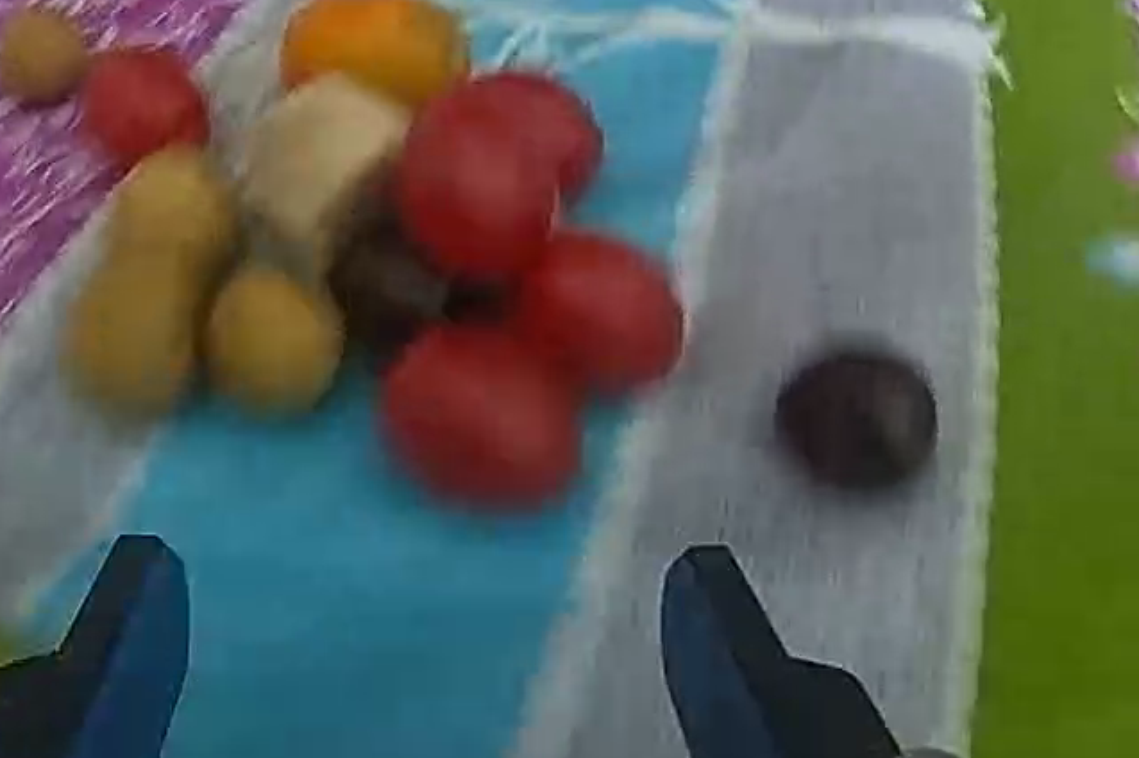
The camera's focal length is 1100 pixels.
Which side of the image is free of the brownish-yellow fruit seen at 272,344, left or right? Format: JSON
Answer:
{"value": "right"}
Turn this picture through a full turn: is the brownish-yellow fruit seen at 272,344 then on the left or right of it? Format: JSON
Answer:
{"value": "left"}
